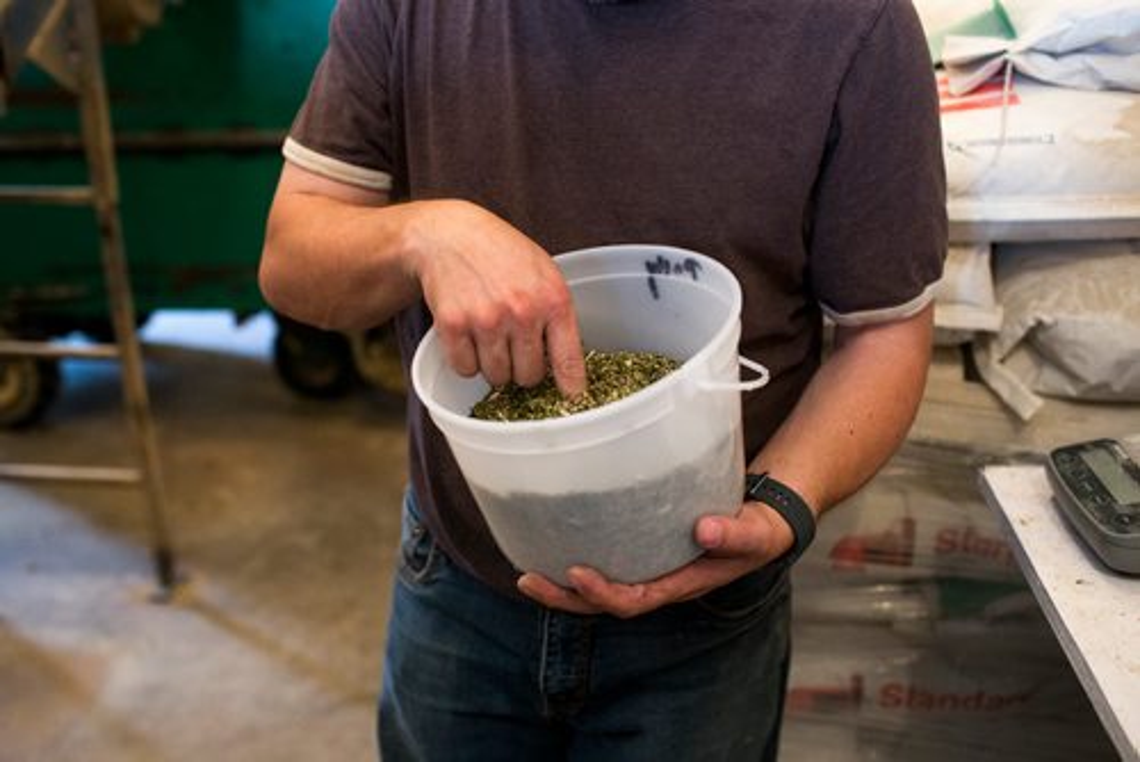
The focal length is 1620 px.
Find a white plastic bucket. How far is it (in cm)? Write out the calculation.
Pixel: (623, 443)
Opposite edges: (518, 566), (723, 270)
Size in the image = √((723 - 518)² + (566 - 270)²) = 360 px
Actual size ≈ 24.1 cm
Depth = focal length × actual size / size in the image = 1620 × 24.1 / 360 = 108.5 cm
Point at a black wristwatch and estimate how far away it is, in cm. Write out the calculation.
Pixel: (785, 509)
Opposite edges: (755, 475), (810, 544)
Size in the image = √((810 - 755)² + (544 - 475)²) = 88 px
Actual size ≈ 6.5 cm
Depth = focal length × actual size / size in the image = 1620 × 6.5 / 88 = 119.7 cm
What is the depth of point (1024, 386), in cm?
158.9
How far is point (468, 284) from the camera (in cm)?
107.6
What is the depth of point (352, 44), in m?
1.249
